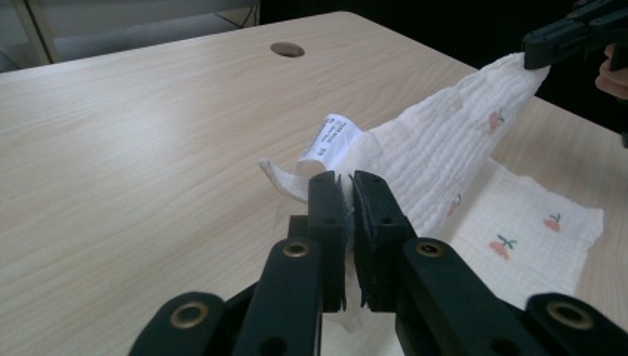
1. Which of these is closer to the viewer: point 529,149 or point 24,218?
The nearer one is point 24,218.
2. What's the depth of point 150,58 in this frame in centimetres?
Roughly 37.1 cm from the viewpoint.
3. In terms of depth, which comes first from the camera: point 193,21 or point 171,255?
Point 171,255 is closer to the camera.
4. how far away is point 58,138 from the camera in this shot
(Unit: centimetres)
It's roughly 25.8 cm from the lens.
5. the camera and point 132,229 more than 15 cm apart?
Yes.
